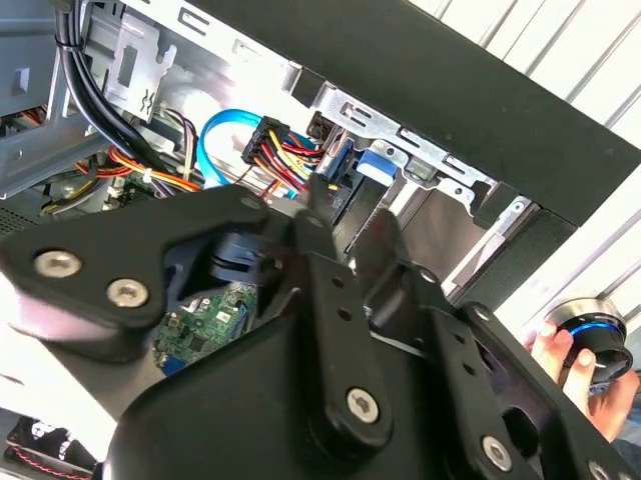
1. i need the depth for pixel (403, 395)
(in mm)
Depth: 80 millimetres.
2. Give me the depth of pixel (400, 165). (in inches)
I'd say 6.8 inches.
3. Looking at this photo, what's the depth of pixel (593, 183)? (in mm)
It's 153 millimetres away.
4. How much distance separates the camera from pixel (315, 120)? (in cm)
It's roughly 29.3 centimetres from the lens.
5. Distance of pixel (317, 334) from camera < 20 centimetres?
Yep.
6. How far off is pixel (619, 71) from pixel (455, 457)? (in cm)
I get 34.1 centimetres.
